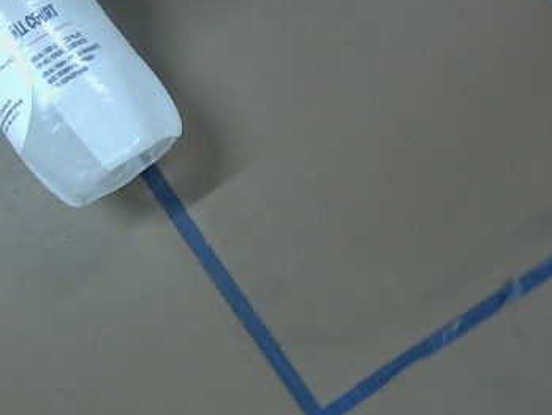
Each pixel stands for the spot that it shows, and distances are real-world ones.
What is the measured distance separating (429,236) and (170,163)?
147 mm

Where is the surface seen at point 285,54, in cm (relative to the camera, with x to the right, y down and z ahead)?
(0.5, -8.2, 40.0)

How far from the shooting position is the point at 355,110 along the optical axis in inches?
15.75

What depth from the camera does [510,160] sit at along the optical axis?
1.308ft

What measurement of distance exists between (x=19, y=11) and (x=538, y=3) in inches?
10.35

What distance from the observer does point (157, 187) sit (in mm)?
404

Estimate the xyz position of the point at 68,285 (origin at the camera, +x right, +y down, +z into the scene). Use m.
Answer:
(-0.113, 0.043, 0.407)

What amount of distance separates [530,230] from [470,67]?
9.5 cm

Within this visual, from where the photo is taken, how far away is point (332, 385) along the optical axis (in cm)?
40.5

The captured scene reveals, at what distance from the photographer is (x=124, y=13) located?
1.318 ft

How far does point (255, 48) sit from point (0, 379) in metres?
0.229

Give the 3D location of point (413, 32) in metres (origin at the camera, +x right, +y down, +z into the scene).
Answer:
(0.074, -0.094, 0.398)

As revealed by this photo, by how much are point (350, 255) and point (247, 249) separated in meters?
0.057

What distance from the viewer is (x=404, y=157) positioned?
40.0cm

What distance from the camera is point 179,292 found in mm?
405

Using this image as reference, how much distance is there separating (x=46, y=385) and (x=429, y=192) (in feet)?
0.775

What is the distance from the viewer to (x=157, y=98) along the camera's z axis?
1.156 feet

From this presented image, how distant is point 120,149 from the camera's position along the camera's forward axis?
336 mm
